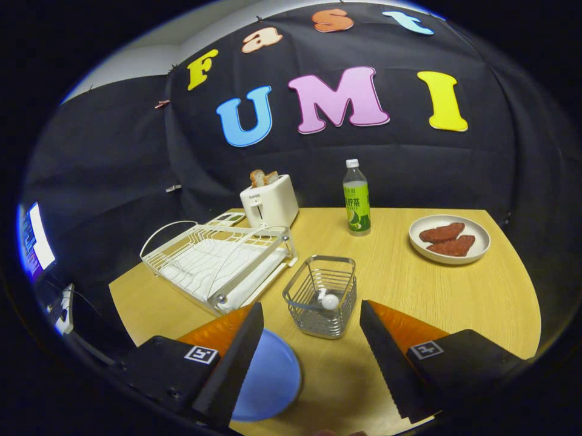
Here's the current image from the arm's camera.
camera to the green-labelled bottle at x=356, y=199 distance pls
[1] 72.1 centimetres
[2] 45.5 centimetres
2
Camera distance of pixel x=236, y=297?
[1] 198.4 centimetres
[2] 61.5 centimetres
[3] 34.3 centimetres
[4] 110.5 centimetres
3
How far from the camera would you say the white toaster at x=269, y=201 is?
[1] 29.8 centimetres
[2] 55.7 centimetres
2
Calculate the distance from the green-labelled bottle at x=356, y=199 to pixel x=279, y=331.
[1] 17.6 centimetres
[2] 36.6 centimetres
2
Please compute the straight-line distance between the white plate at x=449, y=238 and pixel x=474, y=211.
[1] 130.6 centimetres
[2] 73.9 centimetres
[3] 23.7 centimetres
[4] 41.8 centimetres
3
